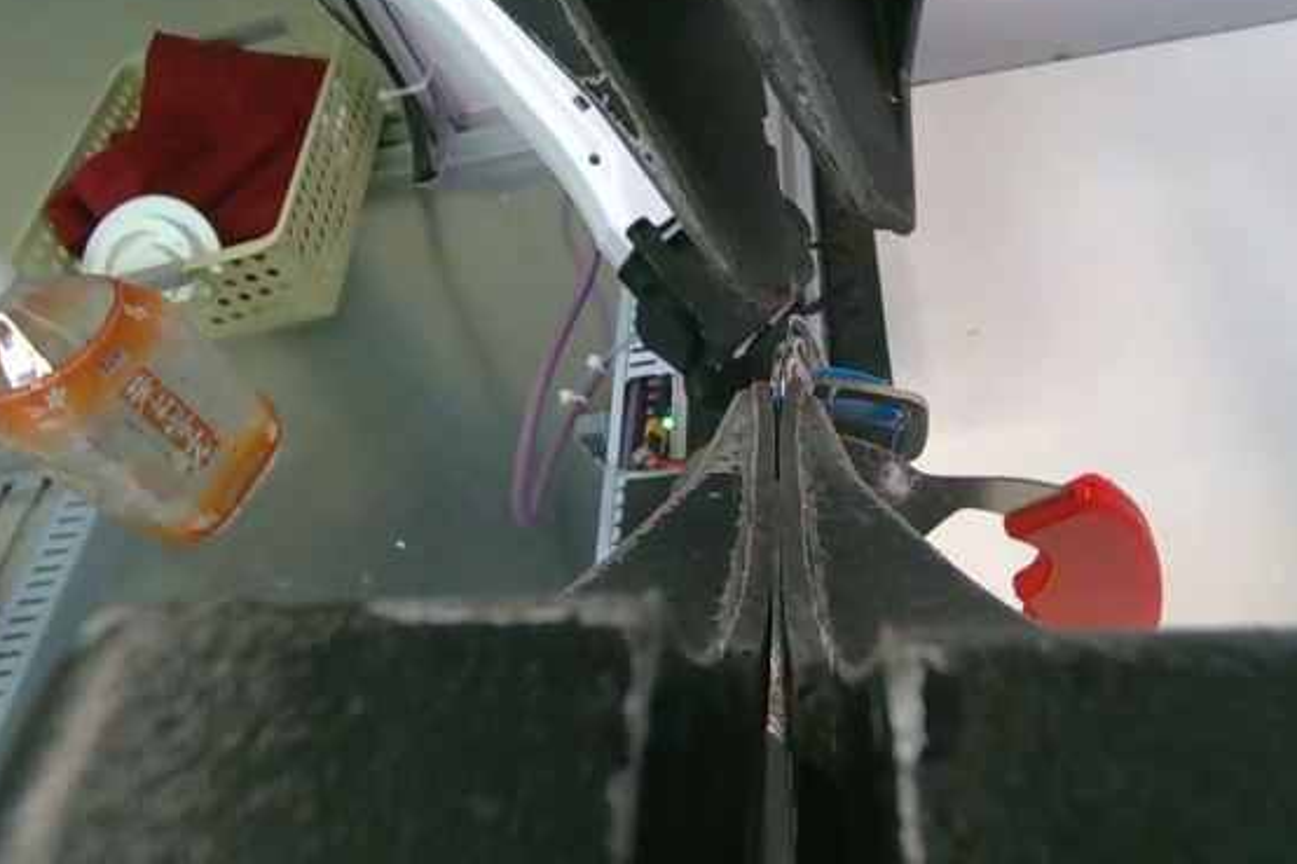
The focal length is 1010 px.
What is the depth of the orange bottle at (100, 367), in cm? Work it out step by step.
Physical size ≈ 9.9 cm
Opposite edges: (37, 461), (152, 290)
Apparent size = √((152 - 37)² + (461 - 290)²) = 206 px
Distance = focal length · physical size / apparent size = 1010 · 9.9 / 206 = 48.5 cm
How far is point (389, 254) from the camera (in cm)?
72.4
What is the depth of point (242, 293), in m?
0.661
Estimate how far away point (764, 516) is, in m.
0.097
